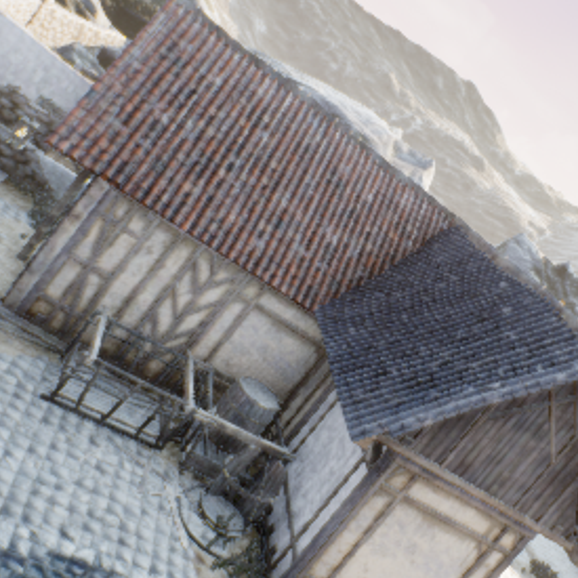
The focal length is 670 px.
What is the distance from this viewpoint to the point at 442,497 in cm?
1012

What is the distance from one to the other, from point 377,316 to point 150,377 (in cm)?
442

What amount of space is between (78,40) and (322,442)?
795 inches

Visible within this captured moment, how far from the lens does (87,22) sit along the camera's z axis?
2605 centimetres

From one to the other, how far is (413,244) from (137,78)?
21.4ft

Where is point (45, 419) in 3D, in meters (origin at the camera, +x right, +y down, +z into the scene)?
(-3.42, 1.87, 11.12)

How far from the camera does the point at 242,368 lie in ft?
44.8

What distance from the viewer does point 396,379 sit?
1025cm

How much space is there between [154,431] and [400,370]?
4437mm

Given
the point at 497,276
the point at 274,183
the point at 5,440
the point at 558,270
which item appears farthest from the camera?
the point at 558,270

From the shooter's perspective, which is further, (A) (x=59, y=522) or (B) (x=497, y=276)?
(B) (x=497, y=276)

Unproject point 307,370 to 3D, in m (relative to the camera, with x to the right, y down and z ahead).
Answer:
(0.49, 1.60, 13.80)

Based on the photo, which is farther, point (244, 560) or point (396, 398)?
point (244, 560)

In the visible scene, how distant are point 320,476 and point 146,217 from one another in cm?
531

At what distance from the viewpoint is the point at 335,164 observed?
1451cm

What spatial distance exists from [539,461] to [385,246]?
597cm

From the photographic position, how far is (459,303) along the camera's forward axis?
12.0 meters

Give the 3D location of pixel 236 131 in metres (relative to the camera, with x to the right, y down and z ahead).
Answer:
(-0.91, -3.11, 13.51)

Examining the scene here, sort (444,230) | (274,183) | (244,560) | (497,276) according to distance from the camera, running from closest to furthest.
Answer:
(244,560)
(497,276)
(274,183)
(444,230)

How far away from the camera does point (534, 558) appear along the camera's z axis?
1831cm

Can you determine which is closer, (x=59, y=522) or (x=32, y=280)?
(x=59, y=522)

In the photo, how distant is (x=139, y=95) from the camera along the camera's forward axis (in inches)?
499

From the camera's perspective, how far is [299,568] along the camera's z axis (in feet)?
34.1
